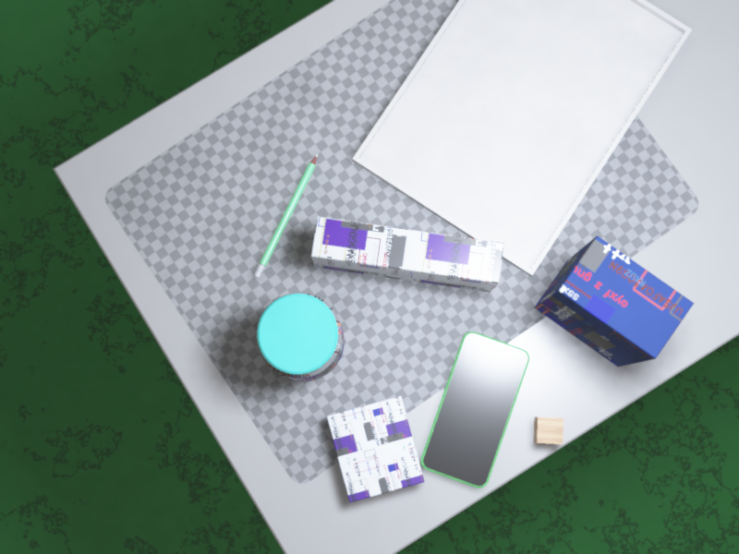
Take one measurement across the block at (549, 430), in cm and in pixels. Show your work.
Actual span ≈ 2.7 cm
Edges: (534, 430), (563, 430)
Span in the image = 563 - 534 = 29 px
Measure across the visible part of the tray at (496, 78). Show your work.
Actual span ≈ 21.2 cm
Edges: (434, 38), (610, 152)
Span in the image = sqrt((610 - 434)^2 + (152 - 38)^2) = 210 px
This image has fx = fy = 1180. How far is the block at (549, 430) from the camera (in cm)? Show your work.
Depth = focal length * actual span / span in the image = 1180 * 2.7 / 29 = 109.9 cm
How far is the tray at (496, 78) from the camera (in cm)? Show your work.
Depth = focal length * actual span / span in the image = 1180 * 21.2 / 210 = 119.1 cm
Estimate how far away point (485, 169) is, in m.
1.18
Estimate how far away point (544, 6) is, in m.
1.20
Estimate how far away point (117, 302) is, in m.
1.96
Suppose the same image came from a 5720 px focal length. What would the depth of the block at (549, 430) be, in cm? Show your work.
Depth = focal length * actual span / span in the image = 5720 * 2.7 / 29 = 532.6 cm
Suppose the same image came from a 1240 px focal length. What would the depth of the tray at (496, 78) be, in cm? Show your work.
Depth = focal length * actual span / span in the image = 1240 * 21.2 / 210 = 125.2 cm
